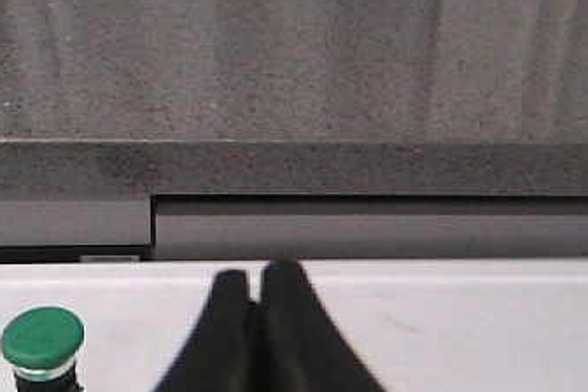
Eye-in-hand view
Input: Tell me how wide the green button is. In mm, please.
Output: Around 37 millimetres.
